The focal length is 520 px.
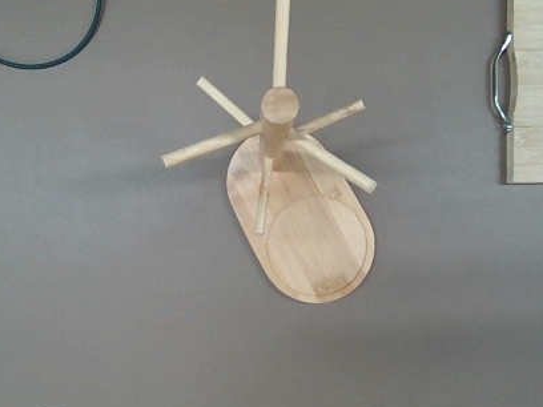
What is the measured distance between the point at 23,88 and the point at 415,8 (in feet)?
1.574

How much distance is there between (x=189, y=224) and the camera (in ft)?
2.037

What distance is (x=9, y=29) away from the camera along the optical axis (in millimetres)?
623

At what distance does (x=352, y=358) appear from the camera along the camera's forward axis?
2.039 feet

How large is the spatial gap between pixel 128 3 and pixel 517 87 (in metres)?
0.471

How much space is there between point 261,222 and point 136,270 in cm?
16.6

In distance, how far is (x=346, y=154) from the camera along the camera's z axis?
0.633 metres

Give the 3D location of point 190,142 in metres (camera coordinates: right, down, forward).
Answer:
(-0.097, -0.071, 0.625)

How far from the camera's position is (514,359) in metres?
0.630

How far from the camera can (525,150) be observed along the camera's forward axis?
2.051 feet

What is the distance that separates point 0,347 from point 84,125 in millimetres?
290

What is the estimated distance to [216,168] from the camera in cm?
62.5

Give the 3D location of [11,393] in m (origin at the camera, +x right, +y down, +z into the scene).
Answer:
(-0.320, 0.233, 0.602)

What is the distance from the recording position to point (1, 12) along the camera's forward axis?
62.3cm

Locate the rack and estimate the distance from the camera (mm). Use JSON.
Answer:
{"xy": [289, 180], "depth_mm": 617}
